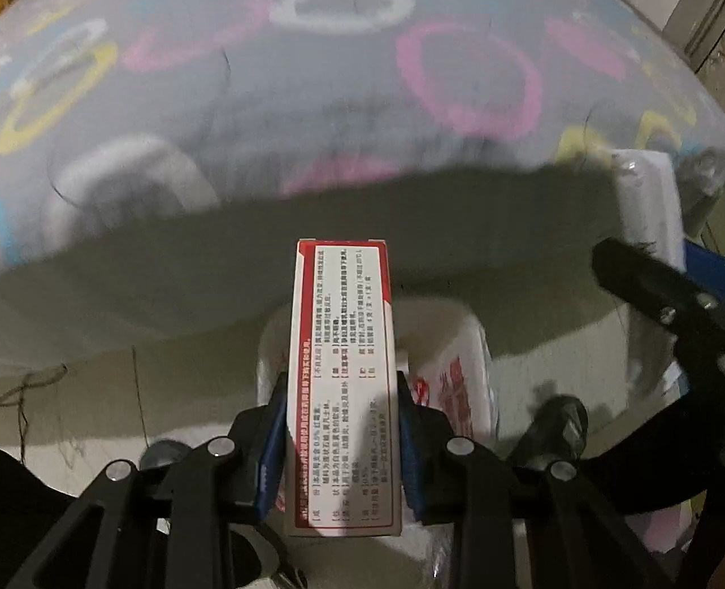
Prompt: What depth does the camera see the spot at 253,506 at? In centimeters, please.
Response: 6.2

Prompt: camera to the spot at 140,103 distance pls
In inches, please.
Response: 5.2

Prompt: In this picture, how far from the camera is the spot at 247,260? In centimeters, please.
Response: 21.3

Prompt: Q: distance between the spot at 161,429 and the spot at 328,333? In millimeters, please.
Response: 533

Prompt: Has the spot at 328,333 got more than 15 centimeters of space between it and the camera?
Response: No

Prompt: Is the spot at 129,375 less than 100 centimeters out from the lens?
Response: Yes

